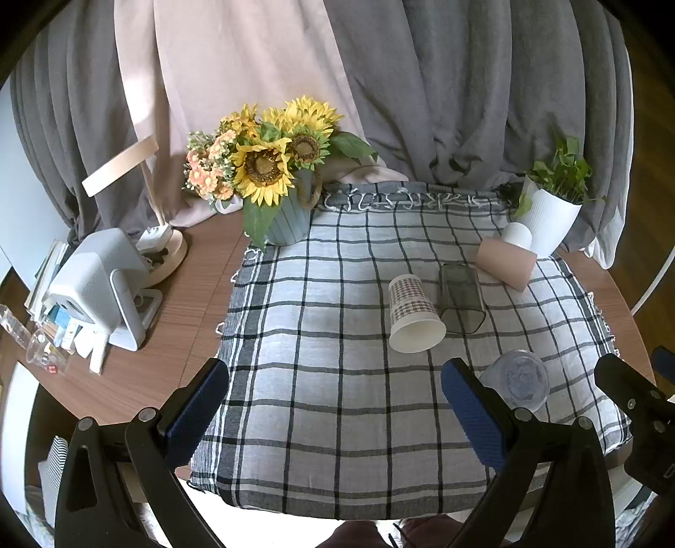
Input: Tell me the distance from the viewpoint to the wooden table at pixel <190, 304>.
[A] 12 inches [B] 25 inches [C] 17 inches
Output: [C]
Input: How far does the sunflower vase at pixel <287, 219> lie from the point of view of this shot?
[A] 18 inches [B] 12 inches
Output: [A]
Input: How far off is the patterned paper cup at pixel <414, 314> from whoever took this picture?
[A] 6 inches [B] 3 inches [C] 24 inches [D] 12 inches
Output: [D]
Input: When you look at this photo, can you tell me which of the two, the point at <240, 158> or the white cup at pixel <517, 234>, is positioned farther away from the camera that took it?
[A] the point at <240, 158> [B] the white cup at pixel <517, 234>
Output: [B]
